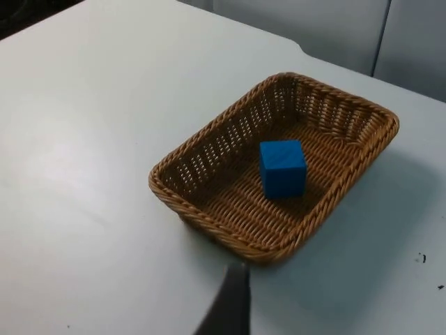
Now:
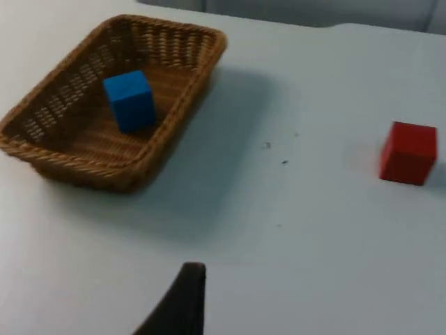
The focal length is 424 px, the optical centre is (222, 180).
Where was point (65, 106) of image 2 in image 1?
[217, 156]
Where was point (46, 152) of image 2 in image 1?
[194, 209]
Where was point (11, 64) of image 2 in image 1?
[174, 94]
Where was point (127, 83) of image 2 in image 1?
[284, 152]
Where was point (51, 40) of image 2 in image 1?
[215, 77]
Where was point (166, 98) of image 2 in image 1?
[317, 169]
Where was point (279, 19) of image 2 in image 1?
out of view
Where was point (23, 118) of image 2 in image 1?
[179, 164]
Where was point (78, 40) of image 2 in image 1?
[239, 83]
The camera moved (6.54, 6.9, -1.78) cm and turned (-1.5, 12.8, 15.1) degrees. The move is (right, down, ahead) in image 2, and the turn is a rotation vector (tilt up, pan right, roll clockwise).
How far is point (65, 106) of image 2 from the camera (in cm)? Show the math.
Match in image 1: (217, 156)
Lens distortion: small
Without the rotation = (217, 156) rotated by (1.5, -12.8, -15.1) degrees = (114, 159)
Disparity in y = 159 - 106 = 53 px
Pixels from centre = 159 - 180 = -21 px
Depth = (focal length * move down - pixels from centre * move ahead) / disparity = (424 * 6.9 - (-21) * (-1.78)) / 53 = (2925.6 - 37.38) / 53 = 2888.22 / 53 = 54.5 cm
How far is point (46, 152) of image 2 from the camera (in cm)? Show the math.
Match in image 1: (194, 209)
Lens distortion: small
Without the rotation = (194, 209) rotated by (1.5, -12.8, -15.1) degrees = (105, 218)
Disparity in y = 218 - 152 = 66 px
Pixels from centre = 218 - 180 = 38 px
Depth = (focal length * move down - pixels from centre * move ahead) / disparity = (424 * 6.9 - 38 * (-1.78)) / 66 = (2925.6 - (-67.64)) / 66 = 2993.24 / 66 = 45.4 cm
